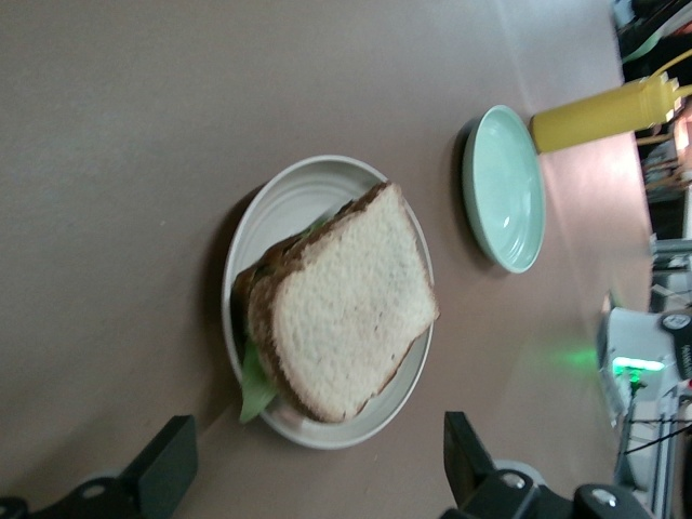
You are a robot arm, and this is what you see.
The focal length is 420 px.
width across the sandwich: 0.139 m
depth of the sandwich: 0.240 m
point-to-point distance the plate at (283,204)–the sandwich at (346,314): 0.094 m
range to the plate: 0.287 m
